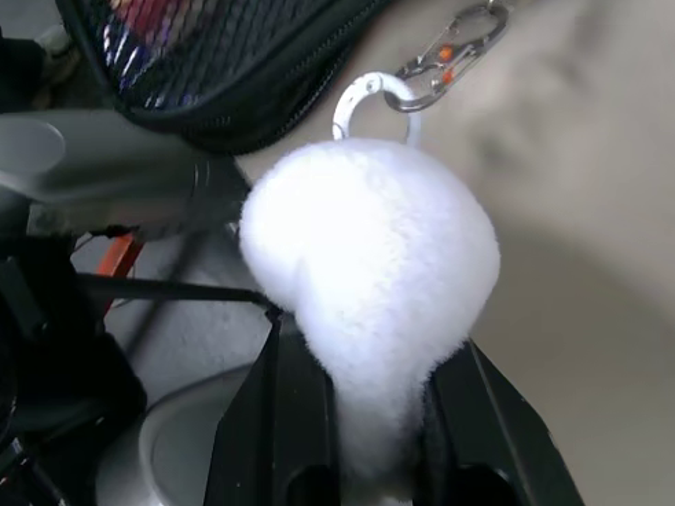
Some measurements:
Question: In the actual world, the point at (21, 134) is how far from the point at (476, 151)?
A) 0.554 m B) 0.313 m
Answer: B

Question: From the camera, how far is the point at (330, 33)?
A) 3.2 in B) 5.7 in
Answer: B

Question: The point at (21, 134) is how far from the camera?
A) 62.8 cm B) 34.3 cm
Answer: B

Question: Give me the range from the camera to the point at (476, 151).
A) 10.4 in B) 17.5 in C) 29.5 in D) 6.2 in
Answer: D

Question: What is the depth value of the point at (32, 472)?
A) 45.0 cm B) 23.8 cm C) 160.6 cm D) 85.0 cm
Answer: B

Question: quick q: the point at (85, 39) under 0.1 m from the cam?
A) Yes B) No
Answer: B

